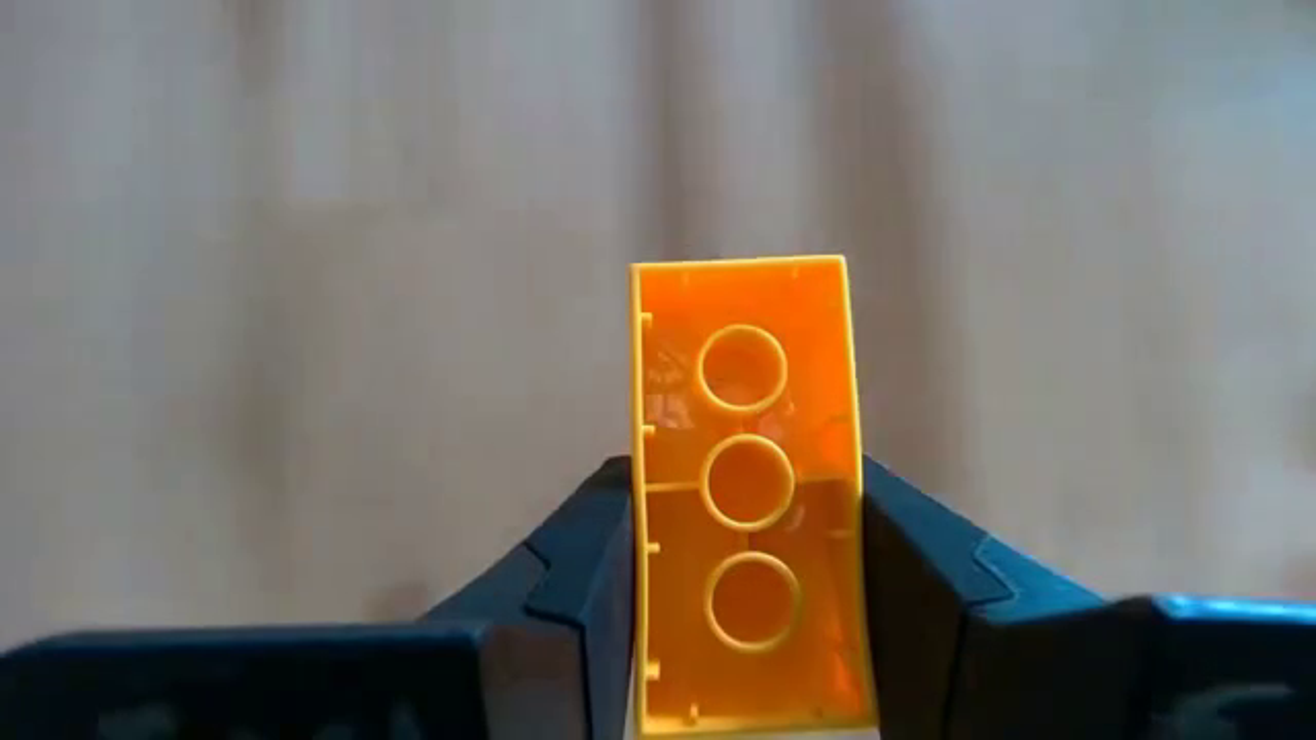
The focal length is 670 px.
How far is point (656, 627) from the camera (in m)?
0.085
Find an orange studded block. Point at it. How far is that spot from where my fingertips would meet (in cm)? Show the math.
Where the fingertips would meet: pixel (735, 485), depth ≈ 10.9 cm
Orange studded block: pixel (751, 638), depth ≈ 8.5 cm
Forward = object depth − fingertip depth = 8.5 − 10.9 = -2.4 cm
Right of the fingertips ≈ 0.0 cm
Down from the fingertips ≈ 1.5 cm
Distance = √(forward² + right² + down²) = √((-2.4)² + 0.0² + 1.5²) = 2.8 cm
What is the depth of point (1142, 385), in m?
0.202
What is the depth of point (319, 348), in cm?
16.2
